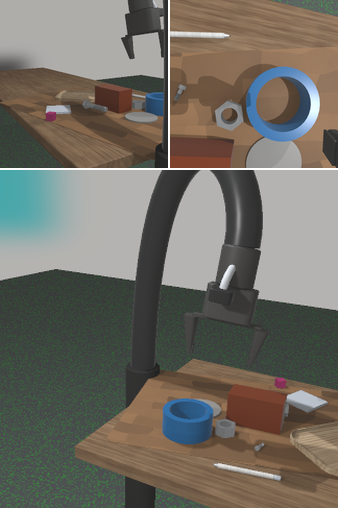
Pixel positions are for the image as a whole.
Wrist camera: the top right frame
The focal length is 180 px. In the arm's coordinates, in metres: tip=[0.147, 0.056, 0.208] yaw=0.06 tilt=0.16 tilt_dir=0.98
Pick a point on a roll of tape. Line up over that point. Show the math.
Roll of tape: pixel (303, 112)
Spot straight below the gripper: (244, 107)
Offset right in the picture ≈ 0.088 m
Offset up in the picture ≈ -0.004 m
Picture right, in the arm's axes = (cos(yaw), sin(yaw)) = (cos(0.06), sin(0.06)) = (0.998, 0.060)
Picture up, in the arm's axes = (-sin(yaw), cos(yaw)) = (-0.060, 0.998)
Move = offset right × picture right + offset up × picture up = 0.088 × (0.998, 0.060) + (-0.004) × (-0.060, 0.998) = (0.088, 0.001) m
Goal = tip + move = (0.147, 0.056) + (0.088, 0.001) = (0.235, 0.057) m
Distance to move = √(0.088² + 0.001²) = 0.088 m
Lined up already (within 0.02 m)? 0.088 ≥ 0.02, so no
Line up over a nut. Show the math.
Nut: pixel (226, 123)
Spot straight below the gripper: (244, 107)
Offset right in the picture ≈ -0.026 m
Offset up in the picture ≈ -0.020 m
Picture right, in the arm's axes = (cos(yaw), sin(yaw)) = (cos(0.06), sin(0.06)) = (0.998, 0.060)
Picture up, in the arm's axes = (-sin(yaw), cos(yaw)) = (-0.060, 0.998)
Move = offset right × picture right + offset up × picture up = -0.026 × (0.998, 0.060) + (-0.020) × (-0.060, 0.998) = (-0.025, -0.022) m
Goal = tip + move = (0.147, 0.056) + (-0.025, -0.022) = (0.122, 0.034) m
Distance to move = √((-0.025)² + (-0.022)²) = 0.033 m
Lined up already (within 0.02 m)? 0.033 ≥ 0.02, so no
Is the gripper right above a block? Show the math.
Block: pixel (197, 153)
Spot straight below the gripper: (244, 107)
Offset right in the picture ≈ -0.058 m
Offset up in the picture ≈ -0.047 m
Picture right, in the arm's axes = (cos(yaw), sin(yaw)) = (cos(0.06), sin(0.06)) = (0.998, 0.060)
Picture up, in the arm's axes = (-sin(yaw), cos(yaw)) = (-0.060, 0.998)
Move = offset right × picture right + offset up × picture up = -0.058 × (0.998, 0.060) + (-0.047) × (-0.060, 0.998) = (-0.055, -0.050) m
Goal = tip + move = (0.147, 0.056) + (-0.055, -0.050) = (0.092, 0.006) m
Distance to move = √((-0.055)² + (-0.050)²) = 0.074 m
Lined up (within 0.02 m)? 0.074 ≥ 0.02, so no
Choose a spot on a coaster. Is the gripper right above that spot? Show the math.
Coaster: pixel (273, 154)
Spot straight below the gripper: (244, 107)
Offset right in the picture ≈ 0.047 m
Offset up in the picture ≈ -0.076 m
Picture right, in the arm's axes = (cos(yaw), sin(yaw)) = (cos(0.06), sin(0.06)) = (0.998, 0.060)
Picture up, in the arm's axes = (-sin(yaw), cos(yaw)) = (-0.060, 0.998)
Move = offset right × picture right + offset up × picture up = 0.047 × (0.998, 0.060) + (-0.076) × (-0.060, 0.998) = (0.051, -0.073) m
Goal = tip + move = (0.147, 0.056) + (0.051, -0.073) = (0.198, -0.017) m
Distance to move = √(0.051² + (-0.073)²) = 0.089 m
Lined up (within 0.02 m)? 0.089 ≥ 0.02, so no
